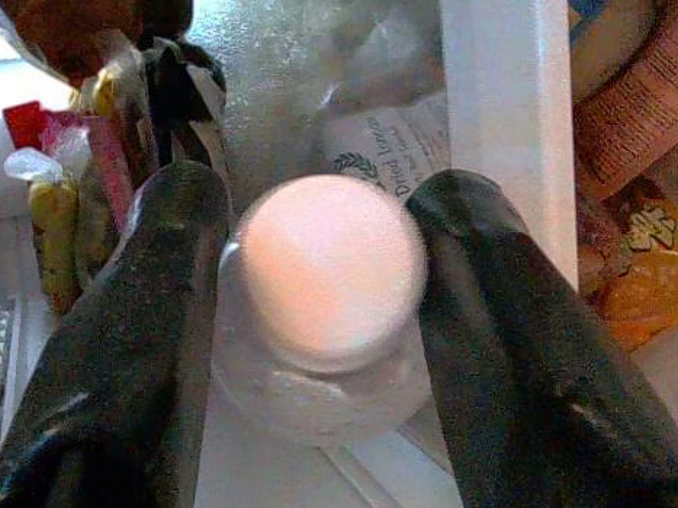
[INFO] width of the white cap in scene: 2.7 cm.
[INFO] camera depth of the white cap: 9.0 cm.
